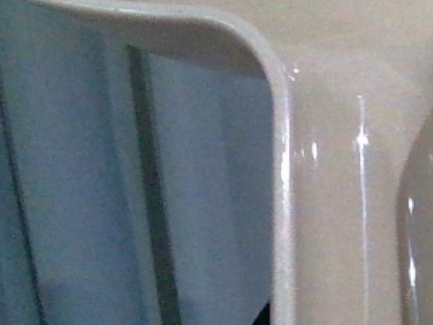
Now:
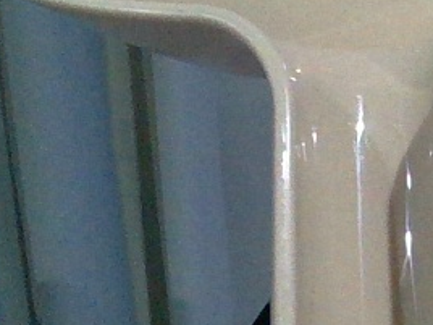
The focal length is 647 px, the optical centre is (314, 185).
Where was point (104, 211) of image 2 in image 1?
[108, 208]
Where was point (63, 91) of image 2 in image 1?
[61, 86]
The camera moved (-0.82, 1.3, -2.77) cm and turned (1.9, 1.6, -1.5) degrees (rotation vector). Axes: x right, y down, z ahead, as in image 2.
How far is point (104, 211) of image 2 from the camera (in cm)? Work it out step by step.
Match in image 1: (108, 208)
Lens distortion: small
Without the rotation = (108, 208) rotated by (-1.9, -1.6, 1.5) degrees = (87, 224)
Parallax in x = 87 - 104 = -17 px
Pixels from centre = 87 - 314 = -227 px
Depth = (focal length × move right - pixels from centre × move ahead) / parallax = (647 × (-0.82) - (-227) × (-2.77)) / (-17) = (-530.54 - 628.79) / (-17) = -1159.33 / (-17) = 68.2 cm
